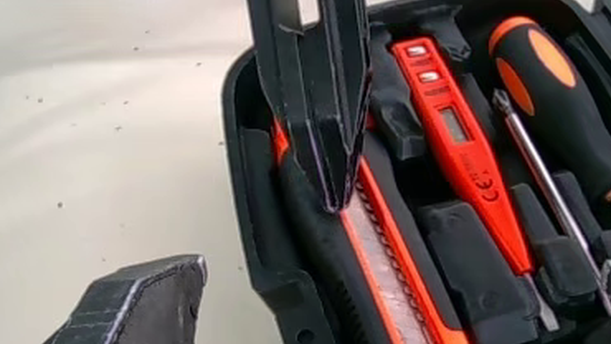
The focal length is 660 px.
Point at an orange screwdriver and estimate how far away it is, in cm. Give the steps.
Position in the image: (456, 136)
Edges: (459, 195), (500, 173)
Size in the image = √((500 - 459)² + (195 - 173)²) = 47 px
Real size ≈ 1.6 cm
Depth = focal length · real size / size in the image = 660 · 1.6 / 47 = 22.5 cm
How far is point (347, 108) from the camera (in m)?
0.181
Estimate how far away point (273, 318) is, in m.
0.217
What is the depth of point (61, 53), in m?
0.286
